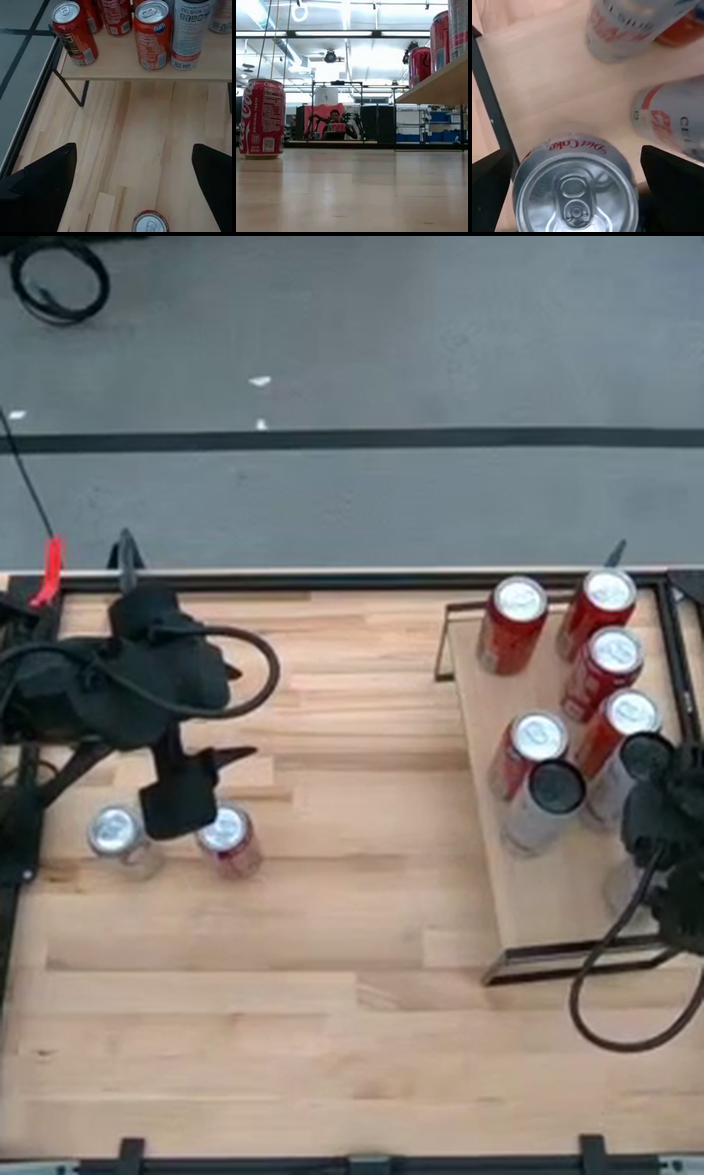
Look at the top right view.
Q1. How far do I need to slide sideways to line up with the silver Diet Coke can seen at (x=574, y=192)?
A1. 4 mm to the left or so.

